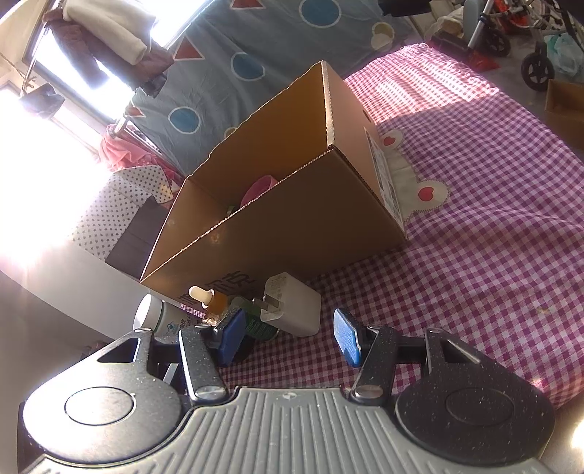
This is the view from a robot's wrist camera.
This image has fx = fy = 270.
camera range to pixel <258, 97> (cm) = 135.7
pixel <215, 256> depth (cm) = 23.8
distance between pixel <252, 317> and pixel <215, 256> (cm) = 6.3
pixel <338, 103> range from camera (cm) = 19.5
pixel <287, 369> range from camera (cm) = 22.1
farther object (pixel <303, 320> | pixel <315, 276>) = pixel <315, 276>
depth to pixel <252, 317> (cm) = 23.0
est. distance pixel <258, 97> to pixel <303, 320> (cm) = 147.3
